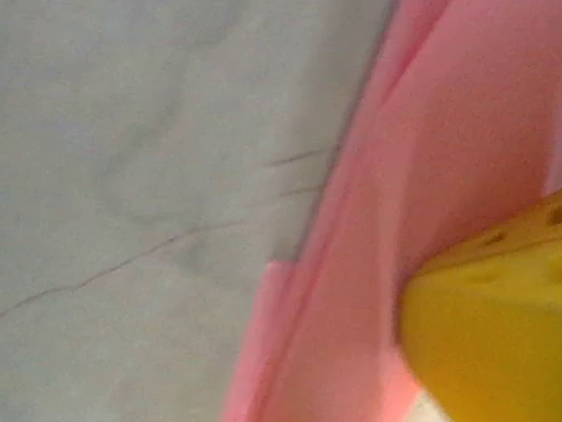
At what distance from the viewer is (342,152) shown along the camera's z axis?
85 millimetres

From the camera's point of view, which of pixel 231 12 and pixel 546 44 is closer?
pixel 231 12

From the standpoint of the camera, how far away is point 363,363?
0.095 metres

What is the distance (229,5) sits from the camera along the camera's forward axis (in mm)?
71

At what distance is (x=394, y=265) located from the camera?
95 millimetres

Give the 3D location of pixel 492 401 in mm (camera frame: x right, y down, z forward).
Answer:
(27, 24, 79)

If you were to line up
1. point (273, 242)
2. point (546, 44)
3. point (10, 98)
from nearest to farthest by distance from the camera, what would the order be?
point (10, 98) → point (273, 242) → point (546, 44)

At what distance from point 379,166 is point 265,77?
0.074 feet

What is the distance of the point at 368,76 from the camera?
8.5 cm

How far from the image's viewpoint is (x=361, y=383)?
96 mm

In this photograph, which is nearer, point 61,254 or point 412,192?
point 61,254

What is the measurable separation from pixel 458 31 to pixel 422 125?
1.5cm

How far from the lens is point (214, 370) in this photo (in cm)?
8.1

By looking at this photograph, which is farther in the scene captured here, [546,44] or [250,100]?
[546,44]

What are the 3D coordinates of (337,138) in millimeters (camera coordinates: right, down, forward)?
(7, -9, 84)

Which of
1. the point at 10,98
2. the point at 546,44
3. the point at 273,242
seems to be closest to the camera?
the point at 10,98

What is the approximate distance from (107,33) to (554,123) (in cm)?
8.2

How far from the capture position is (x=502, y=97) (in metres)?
0.102

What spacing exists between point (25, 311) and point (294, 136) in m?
0.036

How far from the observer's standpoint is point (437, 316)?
0.289 feet

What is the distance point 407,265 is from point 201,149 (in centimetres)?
4.0

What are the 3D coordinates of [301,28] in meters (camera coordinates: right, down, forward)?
(0.003, -0.021, 0.077)
